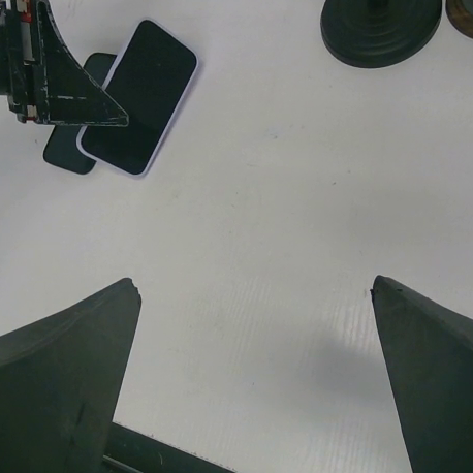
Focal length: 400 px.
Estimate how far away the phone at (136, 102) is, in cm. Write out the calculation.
Real size ≈ 15.0 cm
Opposite edges: (107, 163), (170, 35)
Size in pixels = sqrt((170 - 107)^2 + (163 - 35)^2) = 143 px
Depth = focal length * real size / size in pixels = 400 * 15.0 / 143 = 42.0 cm
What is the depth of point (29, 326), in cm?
9.7
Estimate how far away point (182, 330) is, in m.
0.378
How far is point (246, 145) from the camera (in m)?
0.405
